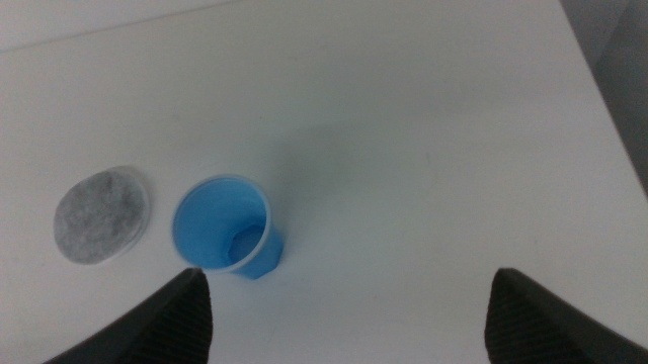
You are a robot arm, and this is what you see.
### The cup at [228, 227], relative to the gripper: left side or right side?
From what I can see, left.

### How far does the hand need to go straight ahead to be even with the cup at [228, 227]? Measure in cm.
22.9cm forward.

